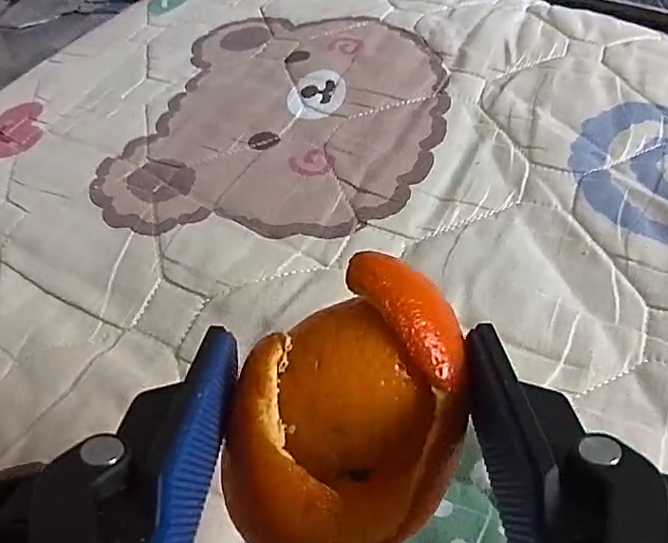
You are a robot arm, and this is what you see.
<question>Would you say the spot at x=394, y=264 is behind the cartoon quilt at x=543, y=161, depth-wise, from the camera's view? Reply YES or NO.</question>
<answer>NO</answer>
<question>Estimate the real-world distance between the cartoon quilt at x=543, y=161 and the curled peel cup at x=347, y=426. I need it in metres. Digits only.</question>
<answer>0.218</answer>
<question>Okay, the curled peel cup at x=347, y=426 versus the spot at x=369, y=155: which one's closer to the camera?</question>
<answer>curled peel cup at x=347, y=426</answer>
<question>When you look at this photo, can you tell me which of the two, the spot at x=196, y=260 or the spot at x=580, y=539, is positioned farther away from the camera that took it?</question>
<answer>spot at x=196, y=260</answer>
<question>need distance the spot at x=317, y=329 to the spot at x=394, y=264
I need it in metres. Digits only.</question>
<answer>0.021</answer>
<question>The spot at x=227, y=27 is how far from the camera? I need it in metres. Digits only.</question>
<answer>0.422</answer>
